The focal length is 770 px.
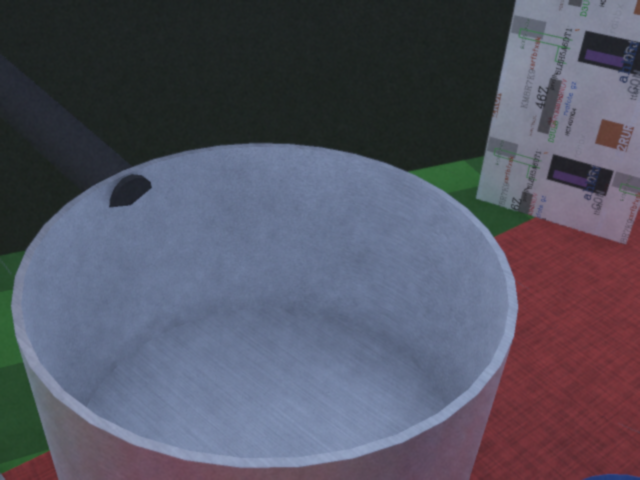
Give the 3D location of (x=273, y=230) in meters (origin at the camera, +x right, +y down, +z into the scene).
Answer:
(-0.022, -0.004, 0.357)

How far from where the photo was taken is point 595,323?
1.290 ft

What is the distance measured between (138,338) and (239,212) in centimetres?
7.5

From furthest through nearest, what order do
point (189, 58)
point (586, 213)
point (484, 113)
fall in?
1. point (484, 113)
2. point (189, 58)
3. point (586, 213)

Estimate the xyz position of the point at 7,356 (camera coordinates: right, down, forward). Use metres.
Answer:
(-0.145, 0.054, 0.356)

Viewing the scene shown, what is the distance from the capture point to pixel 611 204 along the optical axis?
1.446 feet

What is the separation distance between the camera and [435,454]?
223mm

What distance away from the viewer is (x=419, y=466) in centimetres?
22.2

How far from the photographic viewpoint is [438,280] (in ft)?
1.065

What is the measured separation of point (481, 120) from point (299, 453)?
2.380 ft

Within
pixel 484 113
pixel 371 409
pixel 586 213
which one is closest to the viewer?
pixel 371 409

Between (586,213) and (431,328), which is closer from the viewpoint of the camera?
(431,328)

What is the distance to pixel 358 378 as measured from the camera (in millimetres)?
349

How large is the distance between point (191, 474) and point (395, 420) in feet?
0.474

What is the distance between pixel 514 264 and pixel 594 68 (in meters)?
0.113

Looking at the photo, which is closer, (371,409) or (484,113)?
(371,409)

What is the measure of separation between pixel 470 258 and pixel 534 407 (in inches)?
3.56

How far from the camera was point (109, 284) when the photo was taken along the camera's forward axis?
0.325 meters

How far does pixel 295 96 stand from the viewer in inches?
32.69

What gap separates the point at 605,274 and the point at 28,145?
54.7 centimetres

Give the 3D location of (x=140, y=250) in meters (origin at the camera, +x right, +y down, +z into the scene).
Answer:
(-0.078, 0.005, 0.333)

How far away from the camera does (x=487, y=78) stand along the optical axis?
93.1cm

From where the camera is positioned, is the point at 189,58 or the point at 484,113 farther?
the point at 484,113
